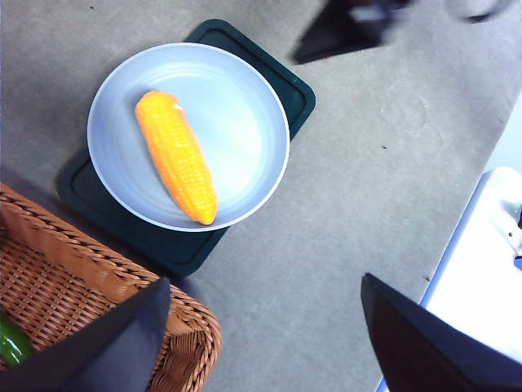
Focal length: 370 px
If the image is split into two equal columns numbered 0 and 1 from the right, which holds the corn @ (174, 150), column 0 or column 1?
column 1
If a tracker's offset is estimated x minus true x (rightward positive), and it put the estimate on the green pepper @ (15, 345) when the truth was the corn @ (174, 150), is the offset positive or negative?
negative
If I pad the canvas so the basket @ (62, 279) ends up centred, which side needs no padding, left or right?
right
